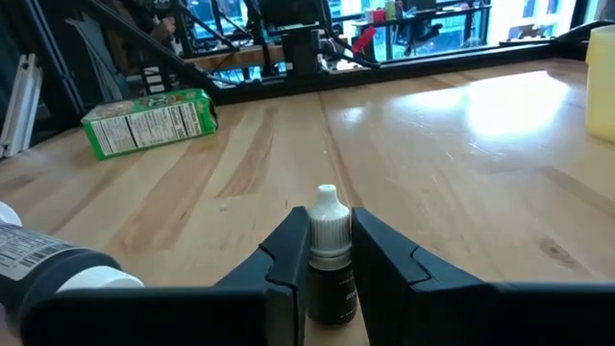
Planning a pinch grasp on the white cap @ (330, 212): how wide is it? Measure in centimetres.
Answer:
1.2
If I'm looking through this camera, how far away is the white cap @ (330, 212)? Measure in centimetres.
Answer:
9.4
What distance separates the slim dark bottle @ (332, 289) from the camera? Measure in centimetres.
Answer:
9.9
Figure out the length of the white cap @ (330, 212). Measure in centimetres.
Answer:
2.2
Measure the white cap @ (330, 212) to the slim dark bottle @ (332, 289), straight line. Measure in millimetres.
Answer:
25
